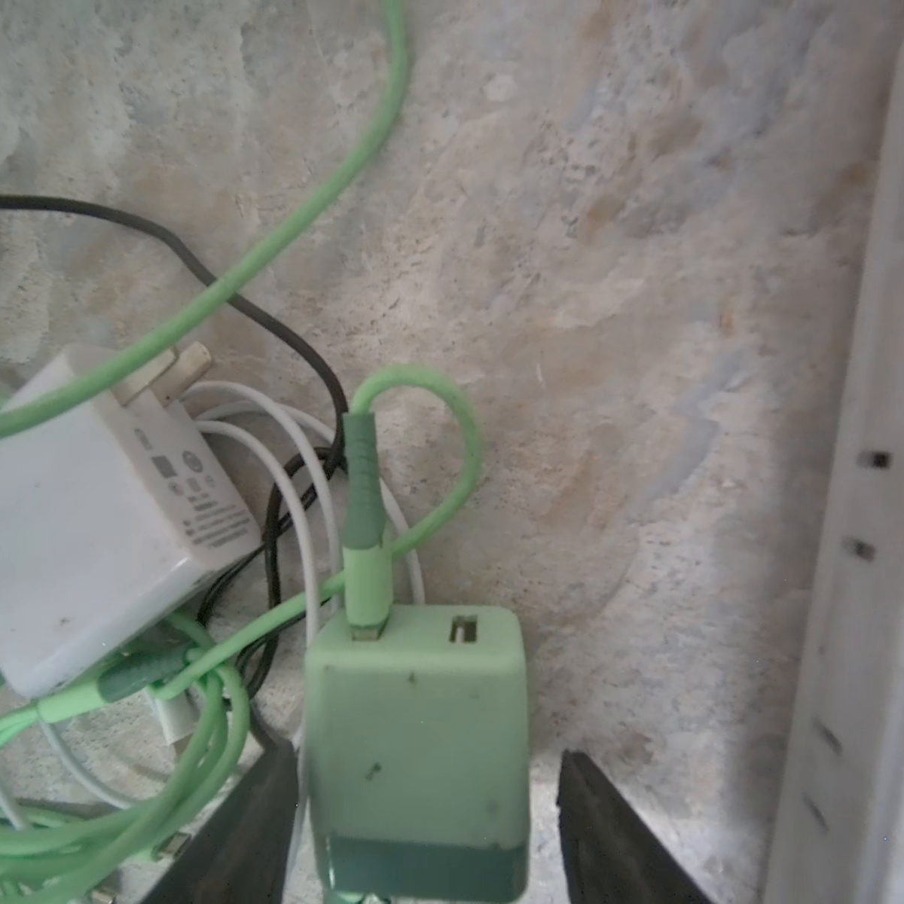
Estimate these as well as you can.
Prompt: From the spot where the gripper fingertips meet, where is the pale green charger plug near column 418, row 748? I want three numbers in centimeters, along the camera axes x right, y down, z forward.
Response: (-0.1, -1.0, -1.0)

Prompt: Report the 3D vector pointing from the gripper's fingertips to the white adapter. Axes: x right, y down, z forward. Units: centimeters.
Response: (-6.8, -4.3, 0.4)

